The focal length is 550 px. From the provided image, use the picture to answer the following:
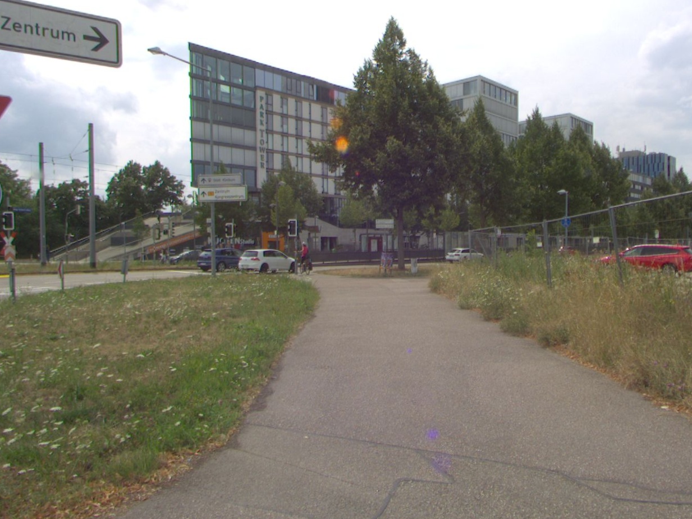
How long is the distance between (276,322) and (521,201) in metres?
33.0

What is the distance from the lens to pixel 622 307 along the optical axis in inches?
272

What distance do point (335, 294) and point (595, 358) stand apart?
1230 centimetres

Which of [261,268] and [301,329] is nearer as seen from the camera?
[301,329]

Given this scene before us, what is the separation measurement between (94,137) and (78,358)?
32013mm

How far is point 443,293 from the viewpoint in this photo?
1656cm

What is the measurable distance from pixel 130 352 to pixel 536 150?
4510 centimetres

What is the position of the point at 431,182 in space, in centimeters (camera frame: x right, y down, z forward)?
(490, -422, 3090)

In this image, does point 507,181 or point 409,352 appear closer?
point 409,352

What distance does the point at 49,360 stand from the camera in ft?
22.8

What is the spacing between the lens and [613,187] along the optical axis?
52265 mm

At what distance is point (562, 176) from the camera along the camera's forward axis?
4493cm

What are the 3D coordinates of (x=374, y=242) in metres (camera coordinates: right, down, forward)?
(3.62, -2.05, 68.18)

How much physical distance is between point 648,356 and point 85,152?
120ft

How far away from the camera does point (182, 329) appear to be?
9498 millimetres

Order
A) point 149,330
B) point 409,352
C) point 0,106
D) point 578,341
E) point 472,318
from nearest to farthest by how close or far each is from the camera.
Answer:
point 0,106 < point 578,341 < point 409,352 < point 149,330 < point 472,318

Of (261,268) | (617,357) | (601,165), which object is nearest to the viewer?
(617,357)

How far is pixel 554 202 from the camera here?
4539 centimetres

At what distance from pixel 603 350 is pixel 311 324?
6.10 metres

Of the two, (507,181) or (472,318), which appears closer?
(472,318)

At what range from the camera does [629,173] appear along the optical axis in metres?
53.0

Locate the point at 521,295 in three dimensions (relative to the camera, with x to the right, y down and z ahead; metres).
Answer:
(3.14, 0.62, 9.71)

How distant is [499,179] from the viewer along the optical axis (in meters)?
39.9
